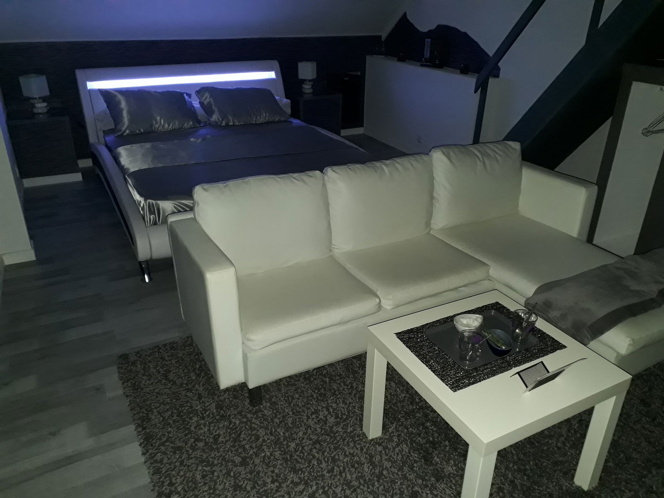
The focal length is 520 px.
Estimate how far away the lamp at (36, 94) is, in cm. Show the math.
Edge pixels: (31, 73), (40, 113)
Real size ≈ 33.8 cm
Size in pixels = √((40 - 31)² + (113 - 73)²) = 41 px
Depth = focal length · real size / size in pixels = 520 · 33.8 / 41 = 428.7 cm
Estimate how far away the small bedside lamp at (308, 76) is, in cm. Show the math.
Edge pixels: (306, 61), (306, 95)
Real size ≈ 35.0 cm
Size in pixels = 95 - 61 = 34 px
Depth = focal length · real size / size in pixels = 520 · 35.0 / 34 = 535.3 cm
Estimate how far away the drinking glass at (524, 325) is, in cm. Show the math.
Edge pixels: (520, 309), (520, 342)
Real size ≈ 10.5 cm
Size in pixels = 342 - 309 = 33 px
Depth = focal length · real size / size in pixels = 520 · 10.5 / 33 = 165.5 cm
